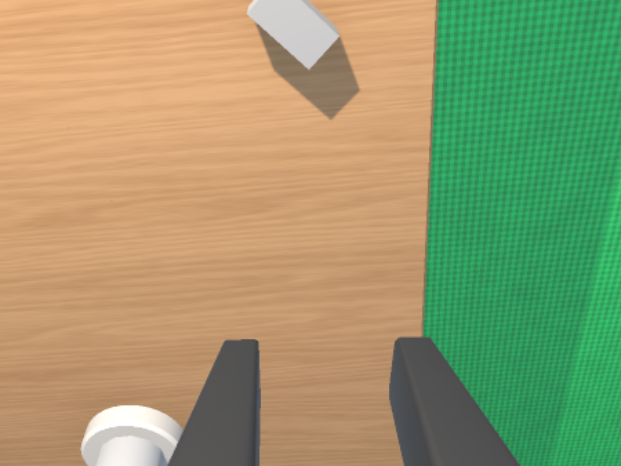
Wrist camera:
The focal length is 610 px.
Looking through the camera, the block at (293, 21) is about 0.33 m away.
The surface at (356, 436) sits 0.54 m from the camera.
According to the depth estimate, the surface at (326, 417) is 0.53 m from the camera.
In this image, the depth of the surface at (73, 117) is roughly 0.38 m.
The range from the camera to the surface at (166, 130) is 0.39 m.
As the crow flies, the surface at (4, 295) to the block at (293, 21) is 0.30 m.
